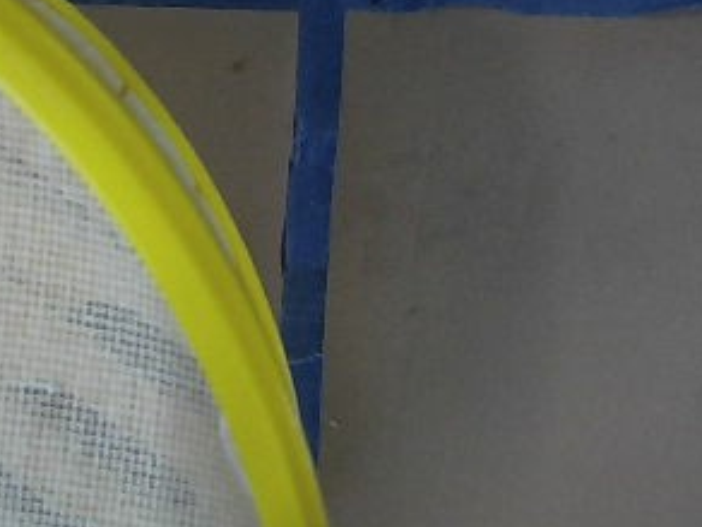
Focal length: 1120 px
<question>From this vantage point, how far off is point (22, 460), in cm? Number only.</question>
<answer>15.5</answer>
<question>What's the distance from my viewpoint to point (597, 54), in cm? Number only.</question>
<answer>25.2</answer>
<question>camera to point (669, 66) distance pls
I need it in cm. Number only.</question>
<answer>25.5</answer>
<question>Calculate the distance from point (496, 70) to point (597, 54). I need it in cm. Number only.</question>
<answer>2.3</answer>
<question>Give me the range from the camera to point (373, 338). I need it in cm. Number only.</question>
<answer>26.0</answer>
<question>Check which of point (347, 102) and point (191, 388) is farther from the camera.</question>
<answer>point (347, 102)</answer>
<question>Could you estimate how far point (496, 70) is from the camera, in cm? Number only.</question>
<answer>24.9</answer>
